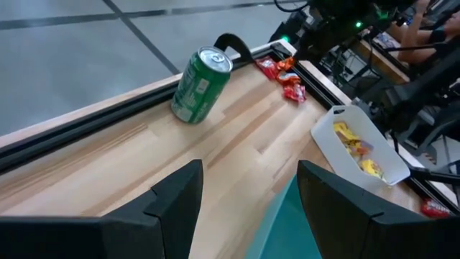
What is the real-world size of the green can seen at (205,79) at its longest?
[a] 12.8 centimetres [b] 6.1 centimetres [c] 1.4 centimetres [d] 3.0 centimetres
a
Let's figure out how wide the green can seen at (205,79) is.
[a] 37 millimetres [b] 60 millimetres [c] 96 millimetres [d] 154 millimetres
b
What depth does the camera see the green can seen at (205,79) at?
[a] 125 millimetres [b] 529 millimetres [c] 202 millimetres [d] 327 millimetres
d
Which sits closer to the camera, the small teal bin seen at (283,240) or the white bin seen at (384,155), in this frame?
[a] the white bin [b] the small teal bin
b
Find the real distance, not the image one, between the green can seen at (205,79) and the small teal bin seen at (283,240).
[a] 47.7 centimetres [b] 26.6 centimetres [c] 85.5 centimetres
b
